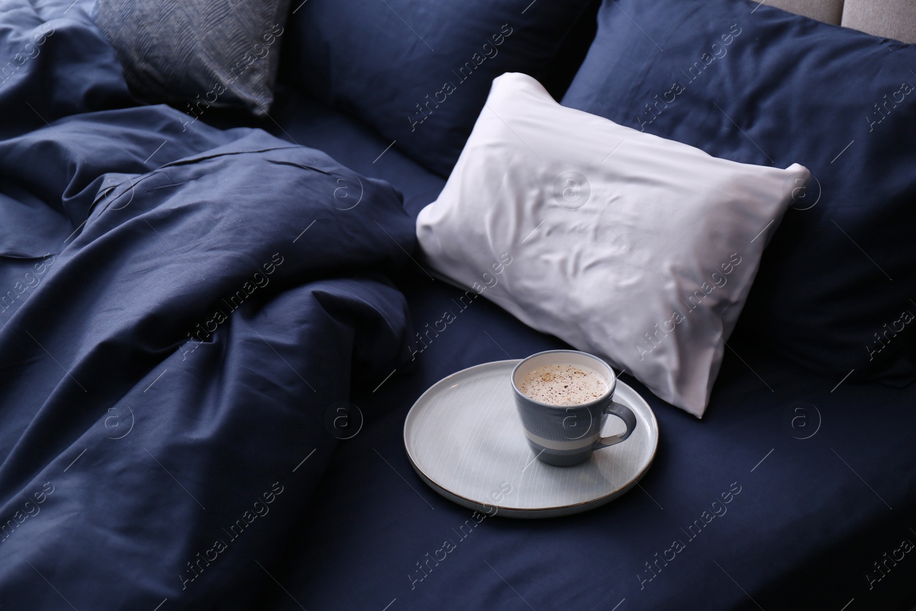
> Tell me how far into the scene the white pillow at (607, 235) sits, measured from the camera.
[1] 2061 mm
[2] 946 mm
[2] 946 mm
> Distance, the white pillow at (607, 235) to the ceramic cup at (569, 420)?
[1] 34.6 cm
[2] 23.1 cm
[2] 23.1 cm
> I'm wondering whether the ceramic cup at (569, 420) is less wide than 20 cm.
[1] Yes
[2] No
[1] Yes
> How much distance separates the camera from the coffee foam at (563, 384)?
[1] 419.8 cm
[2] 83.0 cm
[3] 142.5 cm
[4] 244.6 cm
[2] 83.0 cm
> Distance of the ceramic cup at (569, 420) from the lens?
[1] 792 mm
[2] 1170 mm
[1] 792 mm
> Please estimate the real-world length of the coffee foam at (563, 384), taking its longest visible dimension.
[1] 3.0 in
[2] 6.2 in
[1] 3.0 in
